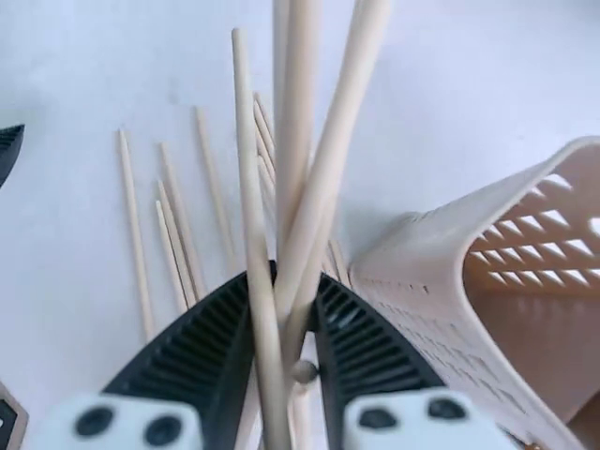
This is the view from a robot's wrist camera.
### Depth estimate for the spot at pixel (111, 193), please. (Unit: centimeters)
28.7 centimeters

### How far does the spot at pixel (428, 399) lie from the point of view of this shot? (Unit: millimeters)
78 millimeters

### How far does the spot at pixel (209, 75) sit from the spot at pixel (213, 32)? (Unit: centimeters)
3.4 centimeters

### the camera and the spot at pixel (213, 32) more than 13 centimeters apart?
yes

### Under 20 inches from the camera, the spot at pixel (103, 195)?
yes

